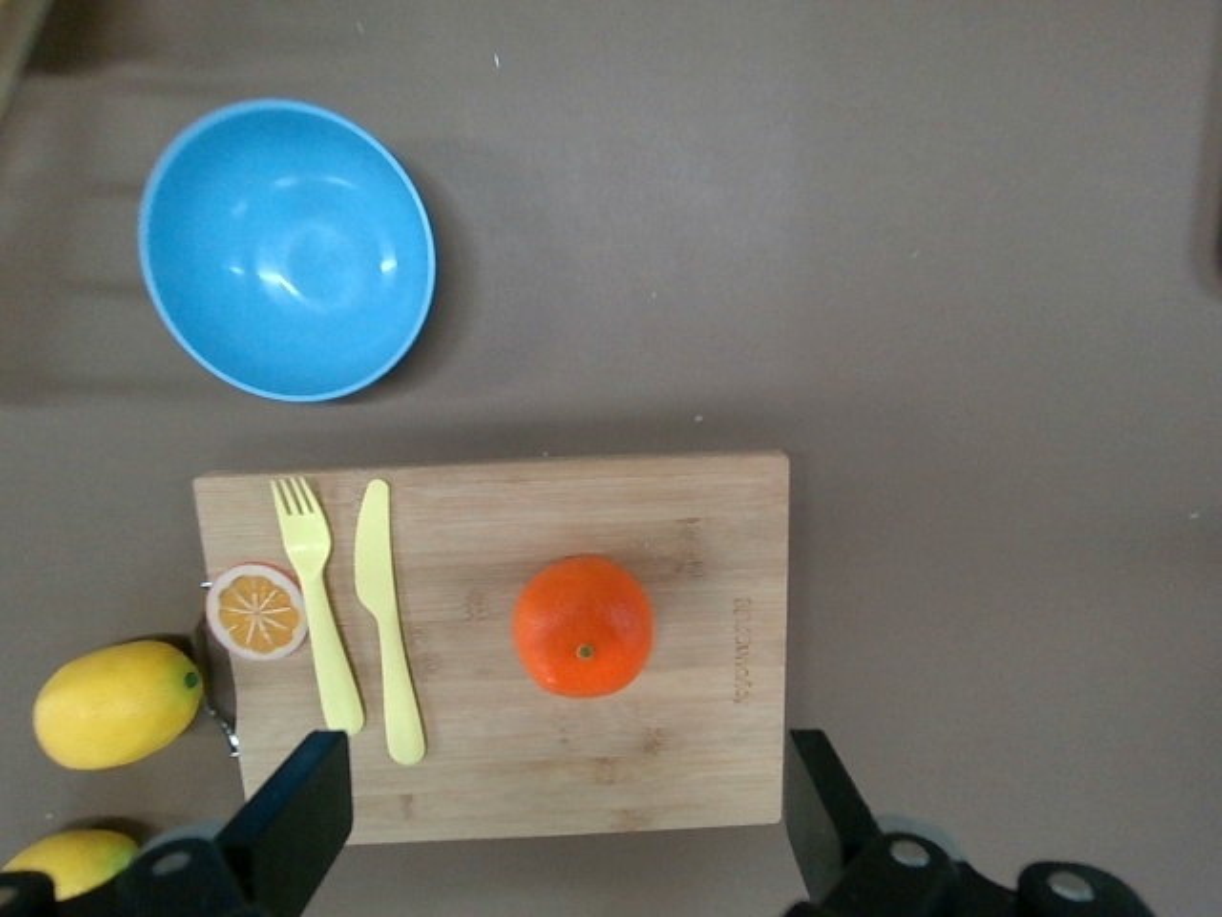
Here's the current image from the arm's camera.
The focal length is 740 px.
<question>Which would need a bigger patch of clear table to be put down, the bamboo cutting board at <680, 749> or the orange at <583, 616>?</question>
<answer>the bamboo cutting board</answer>
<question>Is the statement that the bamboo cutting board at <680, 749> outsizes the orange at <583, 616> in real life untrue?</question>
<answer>no</answer>
